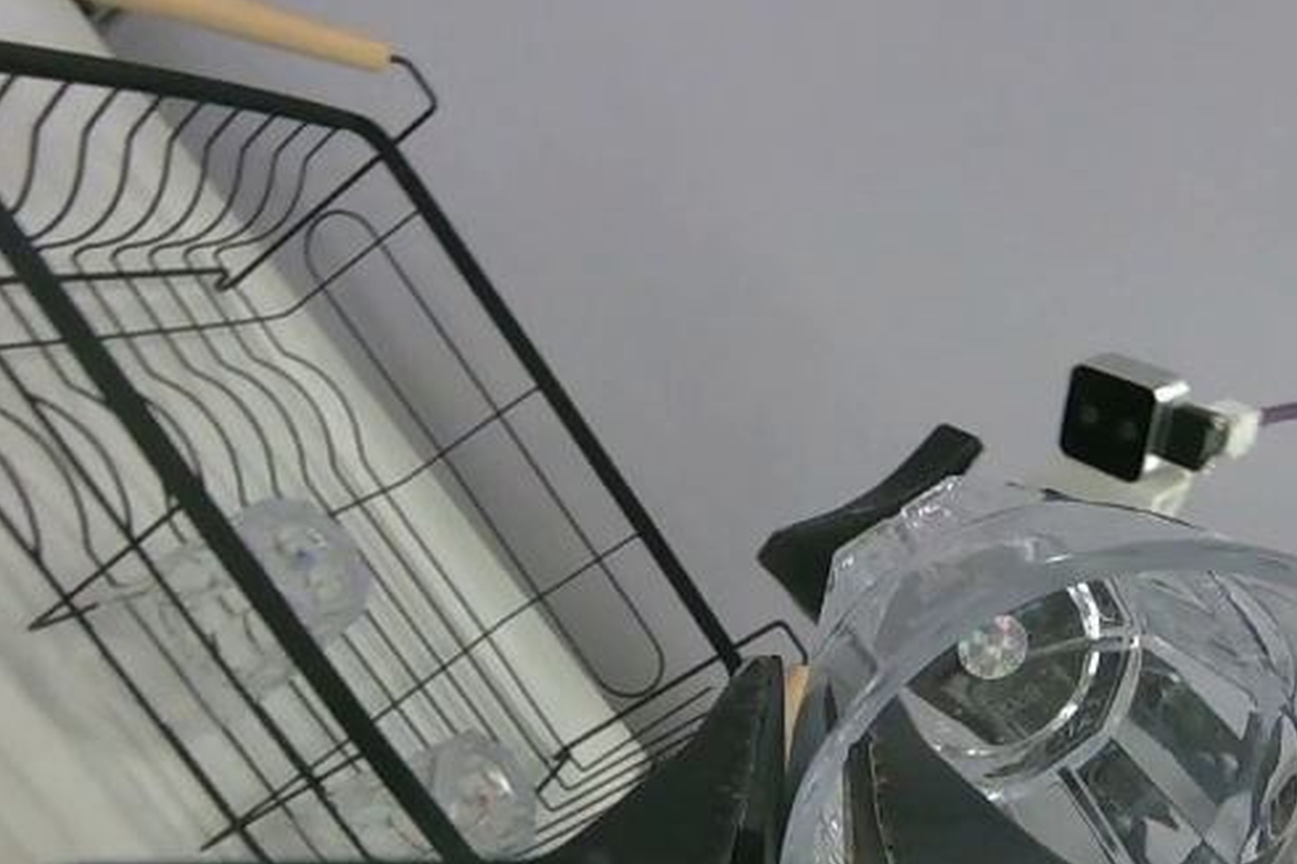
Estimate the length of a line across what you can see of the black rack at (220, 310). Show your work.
Physical size ≈ 32.0 cm
Edges: (6, 607), (489, 284)
Apparent size = √((489 - 6)² + (607 - 284)²) = 581 px
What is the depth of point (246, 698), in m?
0.481
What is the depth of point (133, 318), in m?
0.586
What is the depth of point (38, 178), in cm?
57.6
